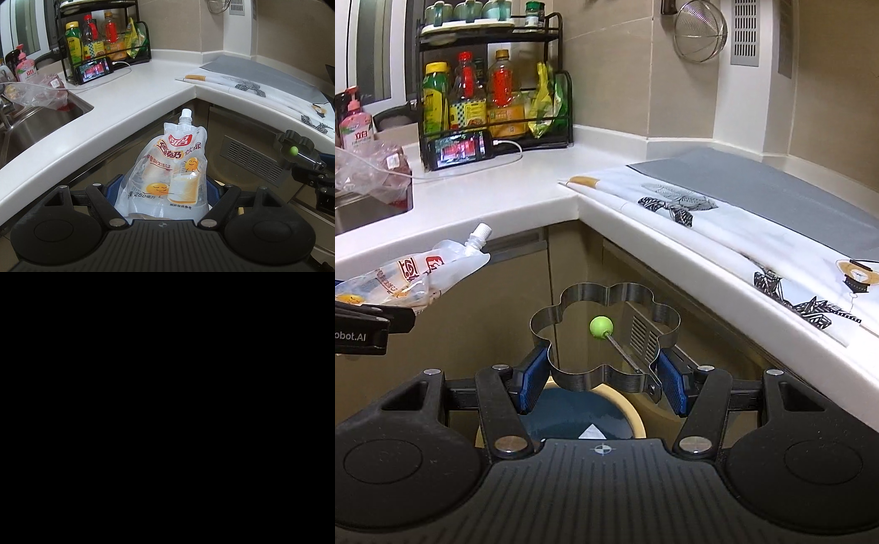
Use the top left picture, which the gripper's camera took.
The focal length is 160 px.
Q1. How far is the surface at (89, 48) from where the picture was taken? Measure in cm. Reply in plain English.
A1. The z-distance from the camera to the surface at (89, 48) is 51.8 cm.

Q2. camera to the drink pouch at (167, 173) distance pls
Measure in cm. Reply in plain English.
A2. The z-distance from the camera to the drink pouch at (167, 173) is 14.2 cm.

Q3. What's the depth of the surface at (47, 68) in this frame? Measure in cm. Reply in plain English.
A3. From the viewpoint of this photo, the surface at (47, 68) is 55.2 cm away.

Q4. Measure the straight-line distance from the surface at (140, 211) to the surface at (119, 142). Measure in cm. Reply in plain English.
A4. The Euclidean distance from the surface at (140, 211) to the surface at (119, 142) measures 19.7 cm.

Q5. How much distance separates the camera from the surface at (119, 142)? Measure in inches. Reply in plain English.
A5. In this image, the depth of the surface at (119, 142) is roughly 11.3 in.

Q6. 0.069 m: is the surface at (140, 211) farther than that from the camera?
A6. yes

